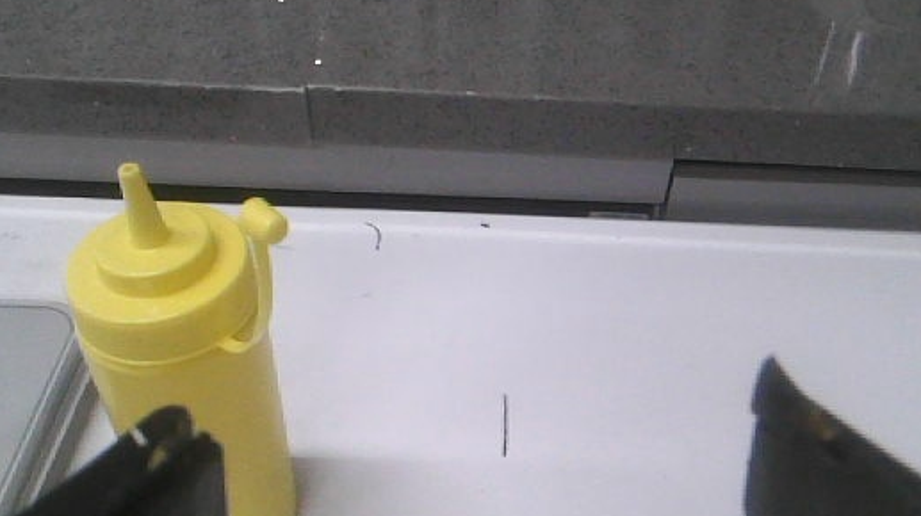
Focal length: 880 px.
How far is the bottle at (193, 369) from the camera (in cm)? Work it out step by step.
True size ≈ 6.1 cm
Edge pixels: (91, 373), (272, 366)
Size in the image = √((272 − 91)² + (373 − 366)²) = 181 px
Distance from the camera = focal length × true size / size in the image = 880 × 6.1 / 181 = 29.7 cm
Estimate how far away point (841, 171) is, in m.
0.541
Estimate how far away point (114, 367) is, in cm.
28.4
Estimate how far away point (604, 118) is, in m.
0.507
